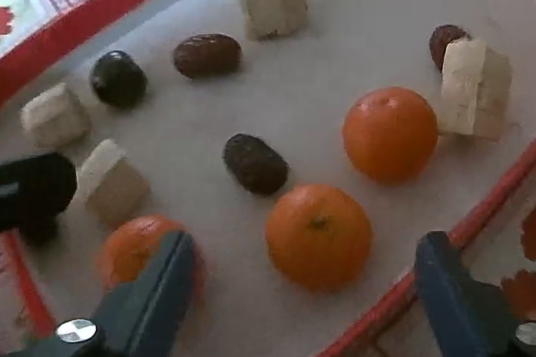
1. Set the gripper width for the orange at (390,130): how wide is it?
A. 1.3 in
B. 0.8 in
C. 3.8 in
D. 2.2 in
A
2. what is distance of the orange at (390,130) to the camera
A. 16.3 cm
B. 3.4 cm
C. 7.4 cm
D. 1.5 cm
A
